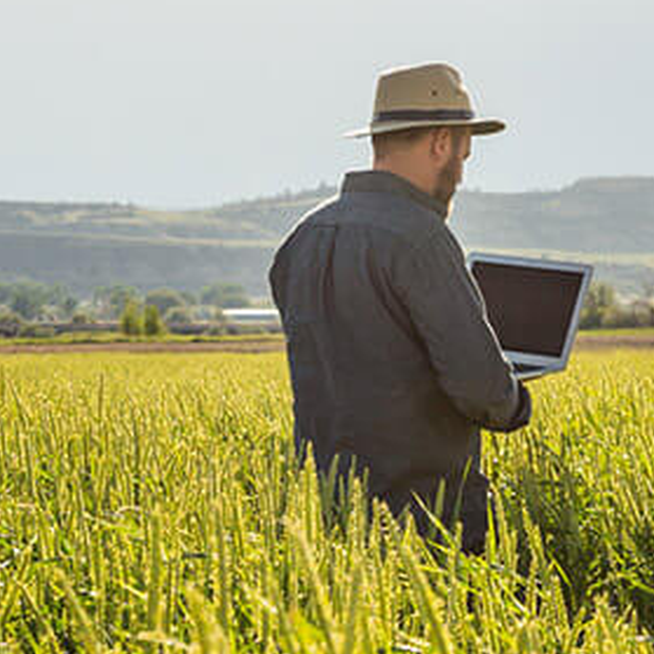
Query: Quick one: the laptop located at <530, 308> nearer the lens than point <477, 371>? (yes/no)
Result: No
Query: distance camera the man wearing hat located at <399, 317>
Answer in a sentence.
Result: The distance from the camera to the man wearing hat located at <399, 317> comes out to 3.04 metres.
Query: Guess how far the straw hat located at <423, 101> is from the lens. Answer in a sentence.
Result: The photo places the straw hat located at <423, 101> at a depth of 3.16 metres.
